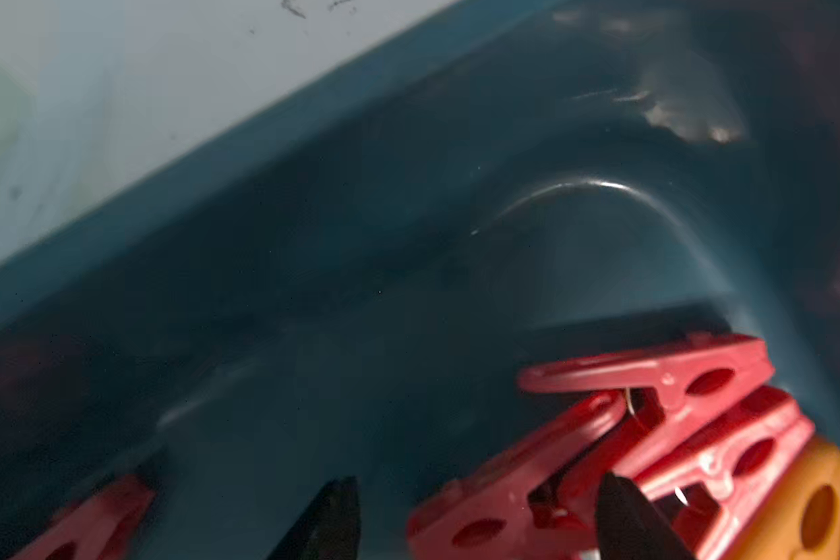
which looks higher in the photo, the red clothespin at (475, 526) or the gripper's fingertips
the gripper's fingertips

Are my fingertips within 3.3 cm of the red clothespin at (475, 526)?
yep

